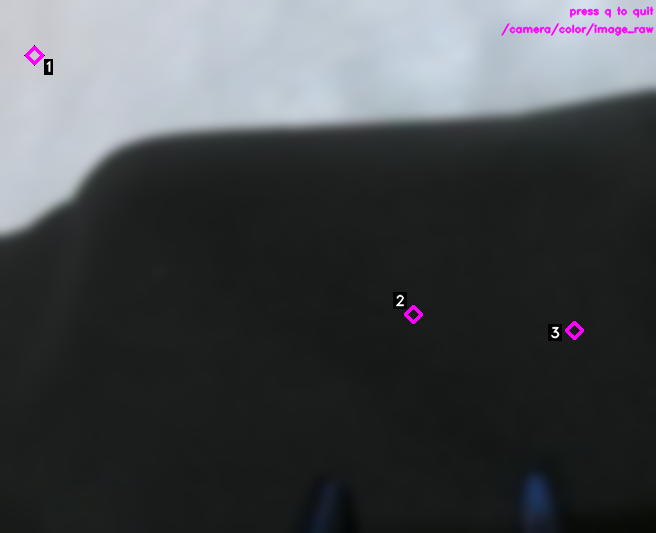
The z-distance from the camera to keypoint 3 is 11.0 centimetres.
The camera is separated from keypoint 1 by 33.4 centimetres.
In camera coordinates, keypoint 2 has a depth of 12.6 centimetres.
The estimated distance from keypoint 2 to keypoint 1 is 32.5 centimetres.
